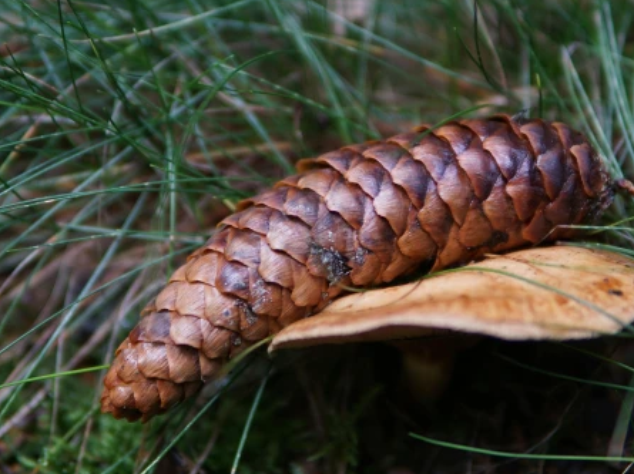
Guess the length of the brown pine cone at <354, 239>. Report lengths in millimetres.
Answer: 120 millimetres
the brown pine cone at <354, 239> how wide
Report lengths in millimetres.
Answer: 31 millimetres
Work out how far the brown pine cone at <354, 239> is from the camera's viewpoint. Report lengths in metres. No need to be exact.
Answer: 0.23 metres
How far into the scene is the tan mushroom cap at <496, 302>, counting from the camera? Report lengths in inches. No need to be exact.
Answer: 8 inches
